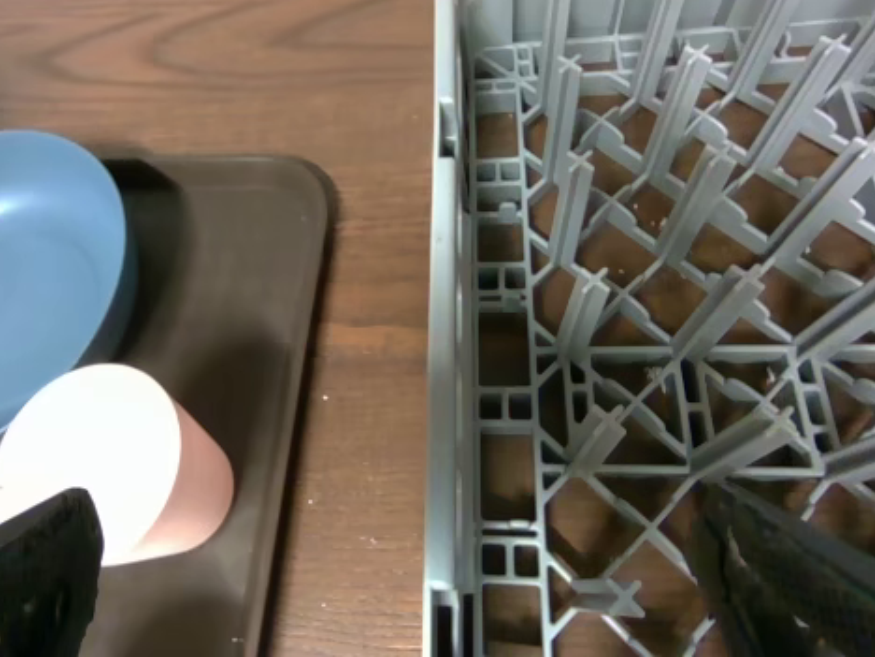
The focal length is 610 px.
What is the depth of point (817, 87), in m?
0.266
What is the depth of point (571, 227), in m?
0.279
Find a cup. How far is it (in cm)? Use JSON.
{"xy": [103, 438], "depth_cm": 22.8}
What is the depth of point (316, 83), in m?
0.410
